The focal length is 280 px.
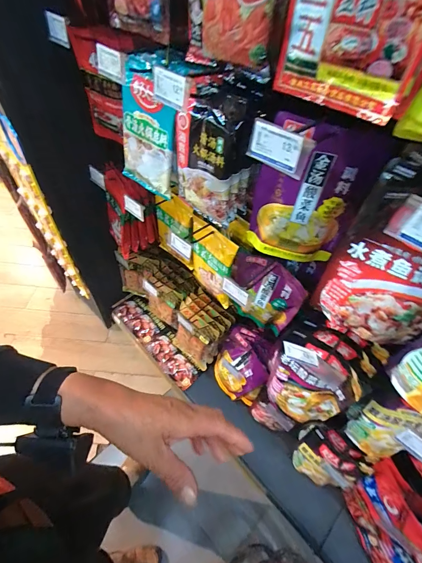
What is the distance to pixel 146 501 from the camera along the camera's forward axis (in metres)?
1.08

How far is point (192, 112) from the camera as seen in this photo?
0.49 m

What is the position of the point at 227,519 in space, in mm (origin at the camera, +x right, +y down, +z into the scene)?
(59, 876, 1022)

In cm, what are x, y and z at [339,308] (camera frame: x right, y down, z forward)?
(22.3, 4.7, 48.3)

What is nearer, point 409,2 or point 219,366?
point 409,2

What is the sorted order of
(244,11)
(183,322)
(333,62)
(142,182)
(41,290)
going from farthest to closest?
1. (41,290)
2. (183,322)
3. (142,182)
4. (244,11)
5. (333,62)

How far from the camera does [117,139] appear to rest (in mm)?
734

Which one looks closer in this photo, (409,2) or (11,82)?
(409,2)

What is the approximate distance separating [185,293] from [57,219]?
0.56 m

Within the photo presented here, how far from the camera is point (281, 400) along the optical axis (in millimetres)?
675

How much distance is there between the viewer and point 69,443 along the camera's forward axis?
0.29 m

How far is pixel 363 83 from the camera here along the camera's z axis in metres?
0.32

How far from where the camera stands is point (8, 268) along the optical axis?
5.528ft

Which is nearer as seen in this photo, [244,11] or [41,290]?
[244,11]

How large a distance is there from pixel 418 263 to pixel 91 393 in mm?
449

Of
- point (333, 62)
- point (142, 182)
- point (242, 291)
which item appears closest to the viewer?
point (333, 62)

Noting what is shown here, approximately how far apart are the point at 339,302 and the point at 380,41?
34.7 centimetres

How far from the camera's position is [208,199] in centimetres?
56.1

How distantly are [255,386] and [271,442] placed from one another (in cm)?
25.7

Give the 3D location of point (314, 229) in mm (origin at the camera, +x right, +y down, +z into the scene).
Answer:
(202, -102, 545)

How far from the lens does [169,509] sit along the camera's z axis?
1.07 m

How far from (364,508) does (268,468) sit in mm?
332

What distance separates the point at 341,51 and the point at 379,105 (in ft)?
0.24
